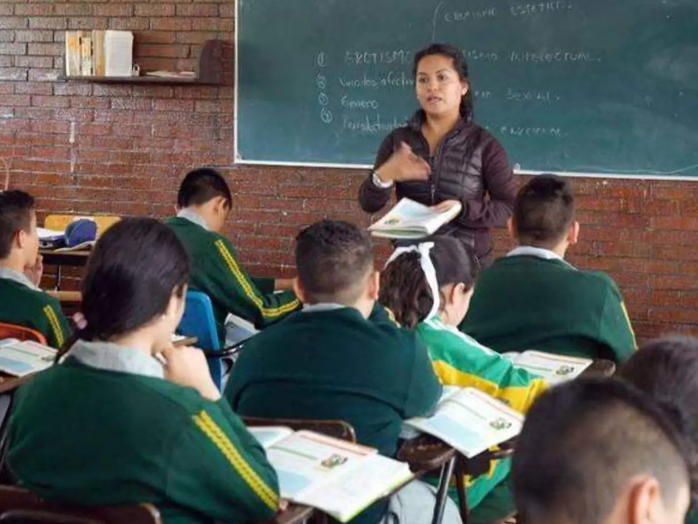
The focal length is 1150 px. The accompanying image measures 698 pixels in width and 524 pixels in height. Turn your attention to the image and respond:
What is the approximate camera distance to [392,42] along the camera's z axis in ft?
19.5

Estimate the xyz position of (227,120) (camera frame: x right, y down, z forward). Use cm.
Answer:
(-67, -79, 644)

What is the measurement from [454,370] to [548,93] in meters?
3.12

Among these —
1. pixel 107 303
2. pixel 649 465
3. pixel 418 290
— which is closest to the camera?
pixel 649 465

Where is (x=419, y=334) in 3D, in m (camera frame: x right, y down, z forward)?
(0.17, 0.18, 2.79)

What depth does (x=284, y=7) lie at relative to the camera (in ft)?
20.4

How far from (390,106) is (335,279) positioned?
3.49 m

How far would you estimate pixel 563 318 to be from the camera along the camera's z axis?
3.18 metres

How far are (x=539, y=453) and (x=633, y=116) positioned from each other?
4590 millimetres

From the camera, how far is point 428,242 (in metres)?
3.04

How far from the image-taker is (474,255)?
3898 mm

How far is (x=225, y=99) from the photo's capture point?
643 centimetres

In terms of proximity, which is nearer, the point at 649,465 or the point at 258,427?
the point at 649,465

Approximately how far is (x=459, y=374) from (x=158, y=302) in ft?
3.13

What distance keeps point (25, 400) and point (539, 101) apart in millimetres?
4062

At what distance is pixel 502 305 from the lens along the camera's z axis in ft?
10.6

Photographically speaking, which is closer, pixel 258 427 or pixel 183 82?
pixel 258 427

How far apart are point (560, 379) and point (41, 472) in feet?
4.32

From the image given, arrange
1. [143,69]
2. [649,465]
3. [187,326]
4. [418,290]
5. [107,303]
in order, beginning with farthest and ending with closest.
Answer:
[143,69] → [187,326] → [418,290] → [107,303] → [649,465]

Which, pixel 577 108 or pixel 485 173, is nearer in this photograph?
pixel 485 173

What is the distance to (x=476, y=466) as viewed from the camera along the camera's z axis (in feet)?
8.78

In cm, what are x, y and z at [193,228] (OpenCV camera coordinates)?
(-59, -13, 441)

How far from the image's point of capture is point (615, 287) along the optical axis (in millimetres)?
3270
